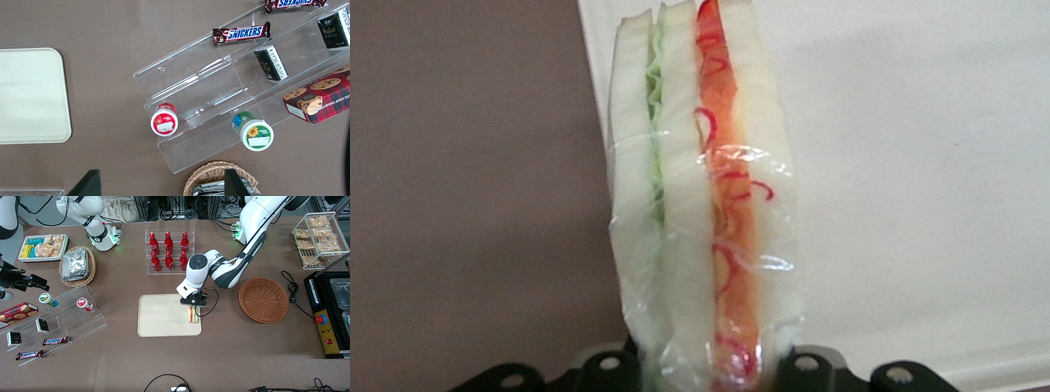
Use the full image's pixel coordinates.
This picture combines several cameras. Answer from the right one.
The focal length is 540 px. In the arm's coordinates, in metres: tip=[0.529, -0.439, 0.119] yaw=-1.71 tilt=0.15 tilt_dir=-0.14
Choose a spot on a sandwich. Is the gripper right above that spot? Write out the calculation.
Sandwich: pixel (705, 211)
Going straight down, the gripper lands at: (718, 322)
Offset right in the picture ≈ 0.000 m
Offset up in the picture ≈ 0.038 m
Picture right, in the arm's axes = (cos(yaw), sin(yaw)) = (cos(-1.71), sin(-1.71)) = (-0.139, -0.990)
Picture up, in the arm's axes = (-sin(yaw), cos(yaw)) = (0.990, -0.139)
Move = offset right * picture right + offset up * picture up = 0.000 * (-0.139, -0.990) + 0.038 * (0.990, -0.139) = (0.038, -0.005) m
Goal = tip + move = (0.529, -0.439) + (0.038, -0.005) = (0.567, -0.444) m
Length of the move = sqrt(0.038^2 + (-0.005)^2) = 0.038 m
Lined up (within 0.02 m)? 0.038 >= 0.02, so no
